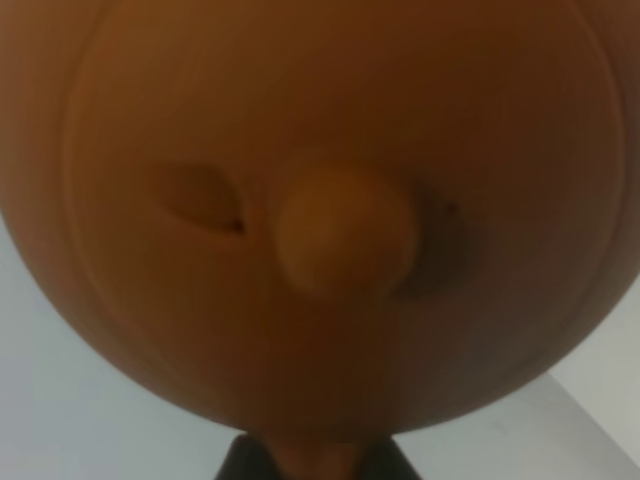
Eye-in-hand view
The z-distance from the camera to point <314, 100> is 8.3 centimetres.
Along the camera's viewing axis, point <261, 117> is 8.3 centimetres out.
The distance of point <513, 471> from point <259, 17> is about 34.2 centimetres.
